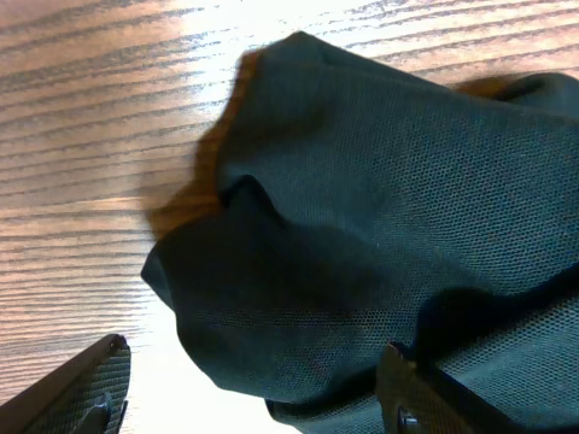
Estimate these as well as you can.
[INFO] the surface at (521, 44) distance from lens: 18.5 centimetres.
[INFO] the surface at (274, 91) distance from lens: 15.0 centimetres.
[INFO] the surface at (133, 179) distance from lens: 16.5 centimetres.
